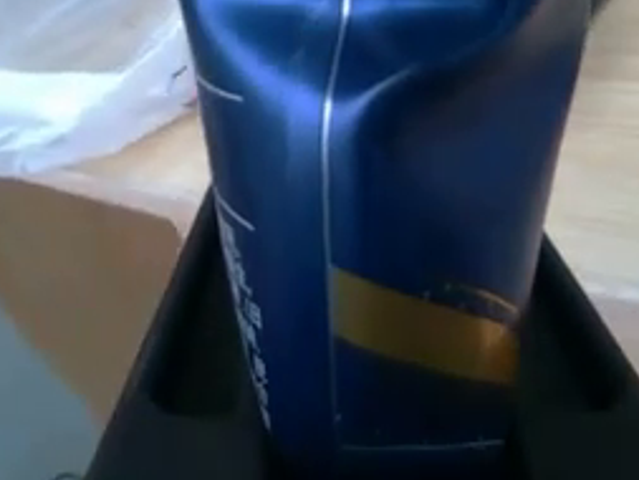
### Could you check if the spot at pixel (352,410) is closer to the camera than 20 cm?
yes

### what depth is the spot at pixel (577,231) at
28 cm

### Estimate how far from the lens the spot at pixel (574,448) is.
8 cm

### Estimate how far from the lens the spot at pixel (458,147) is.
6 cm

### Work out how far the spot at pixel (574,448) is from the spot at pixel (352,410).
2 cm

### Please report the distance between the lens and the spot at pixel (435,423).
7 cm

